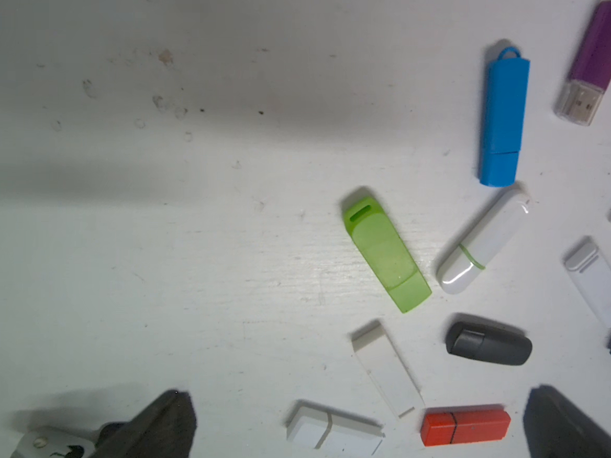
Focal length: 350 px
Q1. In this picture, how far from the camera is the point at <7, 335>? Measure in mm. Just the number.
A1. 166

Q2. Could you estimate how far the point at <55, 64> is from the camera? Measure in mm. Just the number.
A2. 129

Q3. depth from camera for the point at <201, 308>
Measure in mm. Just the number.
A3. 168

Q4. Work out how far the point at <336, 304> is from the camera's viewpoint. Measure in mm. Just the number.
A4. 173

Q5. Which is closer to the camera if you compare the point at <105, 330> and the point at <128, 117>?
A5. point at <128, 117>

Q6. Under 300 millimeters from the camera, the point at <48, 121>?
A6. Yes.

